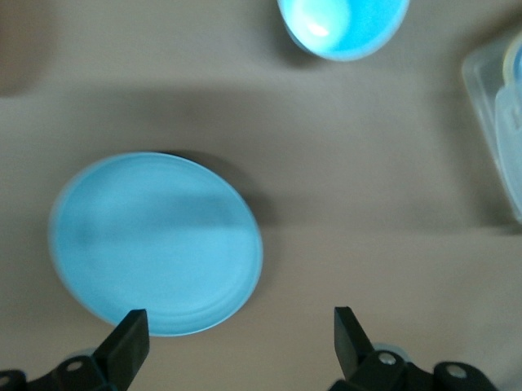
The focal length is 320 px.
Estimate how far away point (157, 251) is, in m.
0.329
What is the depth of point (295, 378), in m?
0.392
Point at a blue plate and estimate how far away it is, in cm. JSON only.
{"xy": [156, 245], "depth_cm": 32.7}
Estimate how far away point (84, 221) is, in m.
0.315
